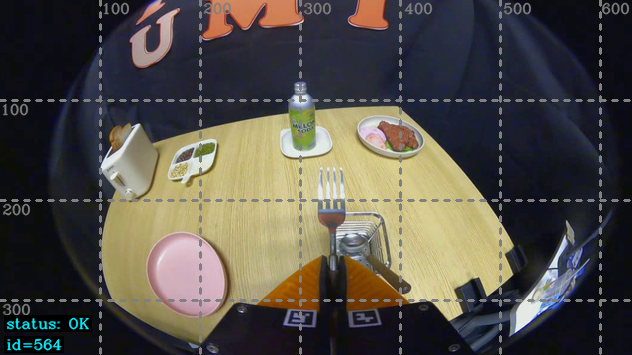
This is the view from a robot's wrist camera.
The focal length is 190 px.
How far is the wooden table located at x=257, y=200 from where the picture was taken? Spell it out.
forty-two centimetres
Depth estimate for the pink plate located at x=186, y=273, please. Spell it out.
twenty-seven centimetres
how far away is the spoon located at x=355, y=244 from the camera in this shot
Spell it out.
twenty-nine centimetres
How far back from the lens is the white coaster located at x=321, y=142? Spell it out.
fifty-five centimetres
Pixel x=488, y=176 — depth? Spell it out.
fifty centimetres
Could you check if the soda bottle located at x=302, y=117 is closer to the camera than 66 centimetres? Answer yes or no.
yes
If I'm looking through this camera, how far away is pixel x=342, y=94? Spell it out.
seventy-two centimetres
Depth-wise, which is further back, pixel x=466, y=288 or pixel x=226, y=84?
pixel x=226, y=84
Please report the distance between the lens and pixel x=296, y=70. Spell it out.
sixty-one centimetres
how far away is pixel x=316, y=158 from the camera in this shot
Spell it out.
fifty-one centimetres
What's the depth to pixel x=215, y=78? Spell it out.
fifty-eight centimetres
